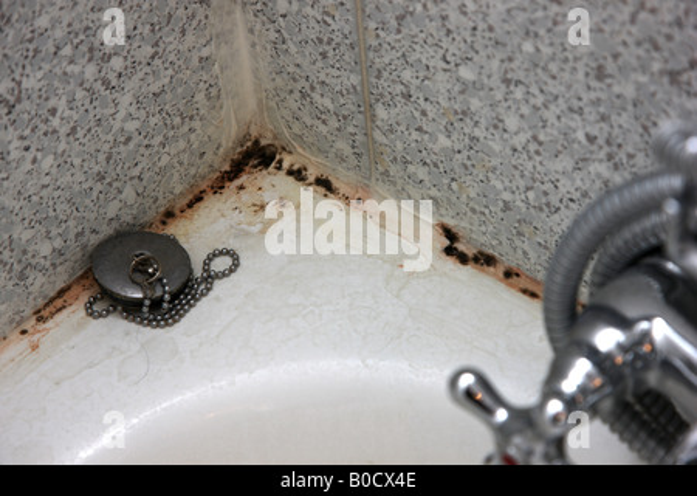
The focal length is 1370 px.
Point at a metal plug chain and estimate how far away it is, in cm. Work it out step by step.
Position in the image: (168, 306)
Edges: (92, 316), (239, 265)
Size in pixels = sqrt((239 - 92)^2 + (316 - 265)^2) = 156 px
Actual size ≈ 7.2 cm
Depth = focal length * actual size / size in pixels = 1370 * 7.2 / 156 = 63.2 cm
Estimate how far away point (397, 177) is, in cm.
65.6
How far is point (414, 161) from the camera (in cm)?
64.0
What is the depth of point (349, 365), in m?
0.610
